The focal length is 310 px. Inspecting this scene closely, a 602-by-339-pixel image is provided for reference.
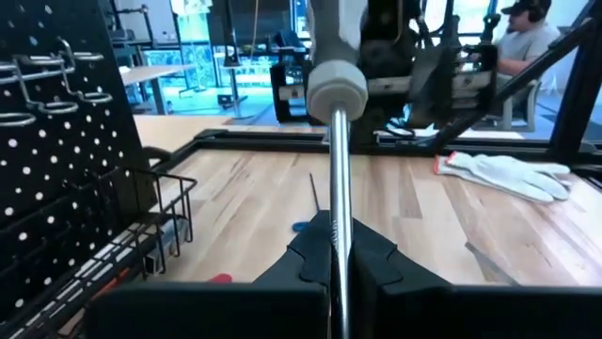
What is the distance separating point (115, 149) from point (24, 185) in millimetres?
103

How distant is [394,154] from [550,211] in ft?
0.875

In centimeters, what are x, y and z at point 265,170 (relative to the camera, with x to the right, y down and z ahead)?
(-7.2, -0.3, 57.0)

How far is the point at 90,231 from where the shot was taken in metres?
0.325

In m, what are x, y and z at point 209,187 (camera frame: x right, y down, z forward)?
(-0.160, 0.026, 0.514)

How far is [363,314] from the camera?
0.068 m

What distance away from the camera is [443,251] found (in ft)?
1.149

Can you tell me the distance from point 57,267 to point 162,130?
622 millimetres

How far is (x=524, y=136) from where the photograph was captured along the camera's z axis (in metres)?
0.656

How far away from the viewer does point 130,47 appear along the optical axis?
141.93 inches

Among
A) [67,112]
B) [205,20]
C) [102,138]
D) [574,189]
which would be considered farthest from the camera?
[205,20]

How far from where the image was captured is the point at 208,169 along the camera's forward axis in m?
0.583

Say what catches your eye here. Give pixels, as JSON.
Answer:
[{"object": "grey handle", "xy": [336, 89]}]

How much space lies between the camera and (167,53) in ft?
12.343

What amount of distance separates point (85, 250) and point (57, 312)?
83 millimetres

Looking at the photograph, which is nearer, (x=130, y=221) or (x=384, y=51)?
(x=384, y=51)

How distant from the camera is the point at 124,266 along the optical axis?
27.9 centimetres

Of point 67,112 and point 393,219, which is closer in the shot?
point 67,112
